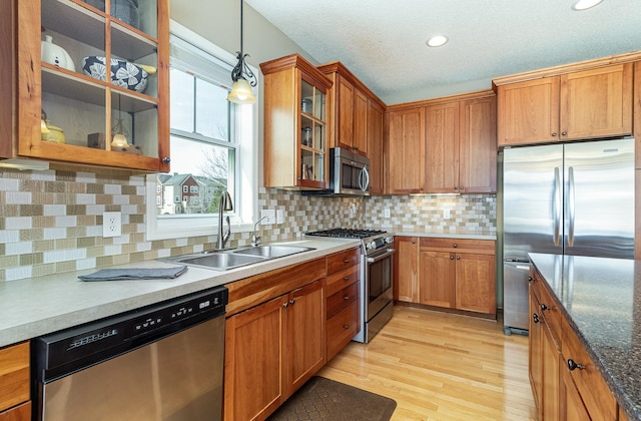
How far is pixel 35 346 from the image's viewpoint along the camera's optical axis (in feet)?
2.73

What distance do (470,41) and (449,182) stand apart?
1.46 metres

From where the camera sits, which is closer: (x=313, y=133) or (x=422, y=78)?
(x=313, y=133)

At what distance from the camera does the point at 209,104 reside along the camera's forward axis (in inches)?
89.7

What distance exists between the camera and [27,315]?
33.6 inches

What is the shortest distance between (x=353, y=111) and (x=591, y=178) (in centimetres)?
217

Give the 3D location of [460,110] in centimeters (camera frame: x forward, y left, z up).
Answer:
(362, -159, 114)

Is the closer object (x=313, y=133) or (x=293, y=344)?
(x=293, y=344)

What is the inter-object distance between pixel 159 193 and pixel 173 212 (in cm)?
15

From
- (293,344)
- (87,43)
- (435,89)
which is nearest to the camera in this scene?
(87,43)

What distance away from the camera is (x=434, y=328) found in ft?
10.4

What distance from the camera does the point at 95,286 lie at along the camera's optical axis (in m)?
1.14

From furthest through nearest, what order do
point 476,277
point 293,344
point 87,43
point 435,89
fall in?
point 435,89
point 476,277
point 293,344
point 87,43

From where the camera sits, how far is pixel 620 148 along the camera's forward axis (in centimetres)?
266

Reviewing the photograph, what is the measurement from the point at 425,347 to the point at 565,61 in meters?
3.18

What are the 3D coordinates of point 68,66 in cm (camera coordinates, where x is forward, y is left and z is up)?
(118, 94, 53)

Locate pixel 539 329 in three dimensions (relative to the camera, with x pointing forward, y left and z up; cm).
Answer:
(162, -111, -60)

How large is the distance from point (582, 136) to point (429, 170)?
4.69 feet

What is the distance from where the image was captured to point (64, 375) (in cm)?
88

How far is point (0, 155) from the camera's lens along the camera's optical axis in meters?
1.00

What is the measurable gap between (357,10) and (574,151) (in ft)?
7.31

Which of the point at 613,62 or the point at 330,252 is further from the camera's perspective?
the point at 613,62

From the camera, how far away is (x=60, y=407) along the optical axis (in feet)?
2.88
